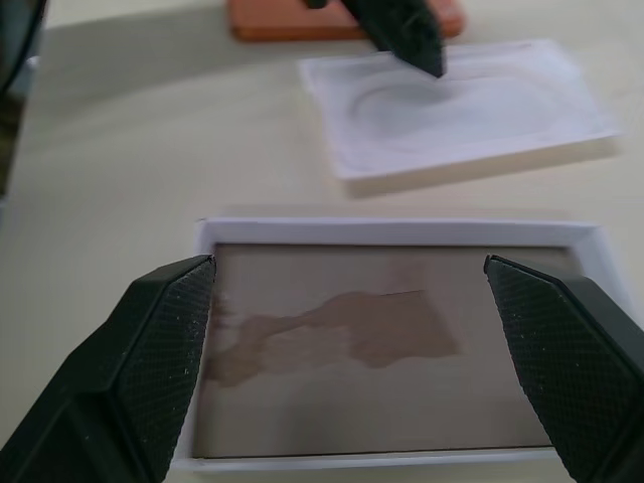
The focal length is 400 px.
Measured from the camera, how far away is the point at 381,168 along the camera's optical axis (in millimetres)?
212

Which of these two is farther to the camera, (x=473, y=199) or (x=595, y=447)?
(x=473, y=199)

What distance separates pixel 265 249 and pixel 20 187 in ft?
0.433

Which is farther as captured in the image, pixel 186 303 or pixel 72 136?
pixel 72 136

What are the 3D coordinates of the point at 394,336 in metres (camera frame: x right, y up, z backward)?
(0.033, -0.040, -0.166)

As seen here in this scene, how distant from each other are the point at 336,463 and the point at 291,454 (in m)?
0.016

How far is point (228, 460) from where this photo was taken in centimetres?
14.0

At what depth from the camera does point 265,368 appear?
0.158 m

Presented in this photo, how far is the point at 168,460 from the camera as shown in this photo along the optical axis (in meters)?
0.069

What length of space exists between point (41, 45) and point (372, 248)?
25.6 cm

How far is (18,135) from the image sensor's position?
21.8 cm

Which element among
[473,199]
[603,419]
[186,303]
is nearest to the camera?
[603,419]

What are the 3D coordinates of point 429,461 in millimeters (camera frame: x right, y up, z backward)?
(40, -78, -139)

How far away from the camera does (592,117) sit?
0.792 ft

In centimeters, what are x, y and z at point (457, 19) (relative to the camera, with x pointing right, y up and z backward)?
(10.0, 15.8, -28.1)

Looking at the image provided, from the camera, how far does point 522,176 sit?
214 mm

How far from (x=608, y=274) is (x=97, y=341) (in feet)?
0.683

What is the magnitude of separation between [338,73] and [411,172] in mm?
85

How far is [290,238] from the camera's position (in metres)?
0.188

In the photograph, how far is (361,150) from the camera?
217 millimetres

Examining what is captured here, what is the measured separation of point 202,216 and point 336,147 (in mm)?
82

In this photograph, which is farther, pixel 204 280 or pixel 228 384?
pixel 228 384

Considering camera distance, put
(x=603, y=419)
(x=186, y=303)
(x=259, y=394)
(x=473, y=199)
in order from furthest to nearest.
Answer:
(x=473, y=199), (x=259, y=394), (x=186, y=303), (x=603, y=419)
